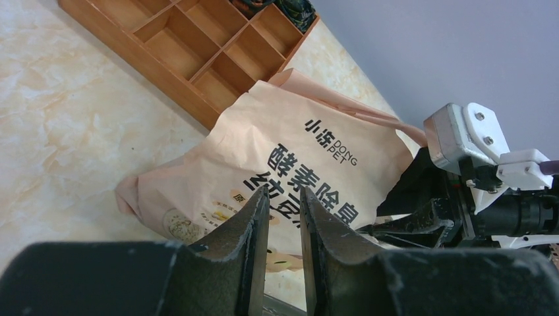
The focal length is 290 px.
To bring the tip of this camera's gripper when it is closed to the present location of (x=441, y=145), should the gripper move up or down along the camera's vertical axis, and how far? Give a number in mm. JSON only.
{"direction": "up", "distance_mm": 28}

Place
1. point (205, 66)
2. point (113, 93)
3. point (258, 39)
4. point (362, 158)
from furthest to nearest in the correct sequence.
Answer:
point (258, 39) > point (205, 66) > point (113, 93) > point (362, 158)

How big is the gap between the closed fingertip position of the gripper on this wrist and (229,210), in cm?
11.2

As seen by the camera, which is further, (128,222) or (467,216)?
(128,222)

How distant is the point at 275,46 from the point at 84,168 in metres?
0.375

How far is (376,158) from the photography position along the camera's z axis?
0.860ft

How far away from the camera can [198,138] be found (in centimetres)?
39.7

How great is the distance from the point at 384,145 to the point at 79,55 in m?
0.365

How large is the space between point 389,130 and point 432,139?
0.198 ft

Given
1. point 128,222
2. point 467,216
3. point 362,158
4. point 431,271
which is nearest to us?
point 431,271

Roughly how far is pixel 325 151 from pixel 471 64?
23.70 inches

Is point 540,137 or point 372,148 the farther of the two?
point 540,137

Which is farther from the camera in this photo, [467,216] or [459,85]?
[459,85]

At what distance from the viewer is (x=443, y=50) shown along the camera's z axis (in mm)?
653

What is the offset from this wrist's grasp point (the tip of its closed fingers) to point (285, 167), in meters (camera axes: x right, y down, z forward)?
(0.001, -0.012, 0.083)

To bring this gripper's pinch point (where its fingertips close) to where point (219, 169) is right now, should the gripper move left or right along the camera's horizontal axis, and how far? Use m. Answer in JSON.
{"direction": "left", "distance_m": 0.052}

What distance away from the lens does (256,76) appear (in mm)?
487

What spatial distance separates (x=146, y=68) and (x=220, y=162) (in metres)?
0.222

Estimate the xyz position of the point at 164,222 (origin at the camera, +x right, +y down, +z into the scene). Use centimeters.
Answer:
(-12.7, 6.9, 30.1)

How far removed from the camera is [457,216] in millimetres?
210

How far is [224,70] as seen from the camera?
1.416 ft

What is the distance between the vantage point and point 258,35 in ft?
1.510

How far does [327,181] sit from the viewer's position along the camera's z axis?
0.809 feet

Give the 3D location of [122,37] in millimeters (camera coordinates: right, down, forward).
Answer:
(-194, -145, 339)

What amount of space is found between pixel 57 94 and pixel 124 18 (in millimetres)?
141

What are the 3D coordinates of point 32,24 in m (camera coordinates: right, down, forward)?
(-0.285, -0.151, 0.320)

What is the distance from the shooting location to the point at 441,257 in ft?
0.107
